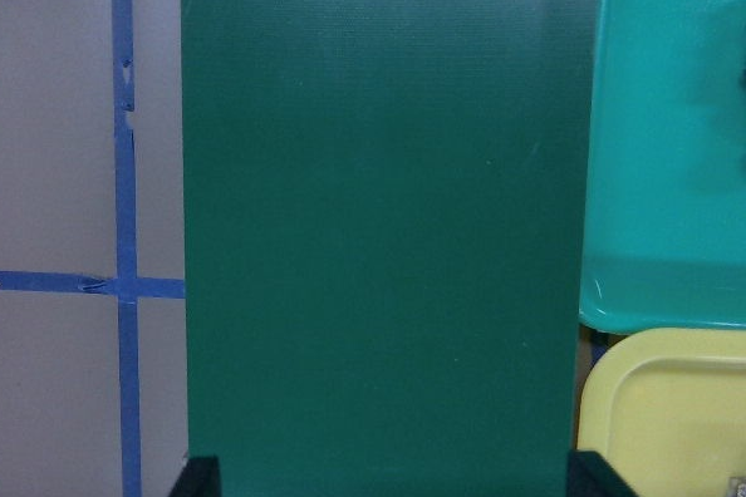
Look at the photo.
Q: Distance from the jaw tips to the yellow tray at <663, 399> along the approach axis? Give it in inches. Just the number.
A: 5.1
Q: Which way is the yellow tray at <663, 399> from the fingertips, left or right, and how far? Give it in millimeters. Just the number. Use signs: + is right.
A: +147
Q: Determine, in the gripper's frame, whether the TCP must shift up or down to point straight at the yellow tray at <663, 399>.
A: down
